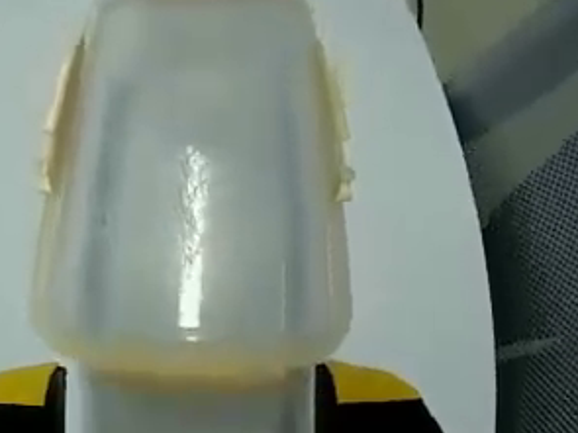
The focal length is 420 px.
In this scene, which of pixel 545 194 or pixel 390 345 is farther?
pixel 545 194

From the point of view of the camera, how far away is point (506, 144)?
26.5 cm

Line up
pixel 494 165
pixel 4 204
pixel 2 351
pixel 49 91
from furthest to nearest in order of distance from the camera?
1. pixel 494 165
2. pixel 49 91
3. pixel 4 204
4. pixel 2 351

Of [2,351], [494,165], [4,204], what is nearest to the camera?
[2,351]

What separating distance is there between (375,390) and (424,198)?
168 mm

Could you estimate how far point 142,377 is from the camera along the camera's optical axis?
0.577 ft

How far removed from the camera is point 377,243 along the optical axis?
0.746 ft

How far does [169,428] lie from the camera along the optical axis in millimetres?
175

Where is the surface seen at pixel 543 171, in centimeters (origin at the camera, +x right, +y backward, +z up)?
(17.7, -24.4, 2.5)

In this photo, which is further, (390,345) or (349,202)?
(349,202)

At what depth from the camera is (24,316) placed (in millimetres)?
177

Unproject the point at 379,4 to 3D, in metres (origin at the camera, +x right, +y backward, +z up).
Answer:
(0.080, -0.301, 0.167)

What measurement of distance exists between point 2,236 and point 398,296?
0.719ft

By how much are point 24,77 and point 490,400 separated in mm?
357

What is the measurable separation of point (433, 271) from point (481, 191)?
0.096 meters

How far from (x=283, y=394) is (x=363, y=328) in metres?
0.053

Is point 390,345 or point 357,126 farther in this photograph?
point 357,126

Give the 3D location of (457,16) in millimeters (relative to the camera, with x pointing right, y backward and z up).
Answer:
(724, -1452, 773)

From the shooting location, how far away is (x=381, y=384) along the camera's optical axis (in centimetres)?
9.9

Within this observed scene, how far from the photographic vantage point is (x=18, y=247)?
187 mm

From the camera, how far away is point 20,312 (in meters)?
0.177

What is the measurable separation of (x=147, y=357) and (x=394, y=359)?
0.125 metres

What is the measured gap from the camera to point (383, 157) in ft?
0.813
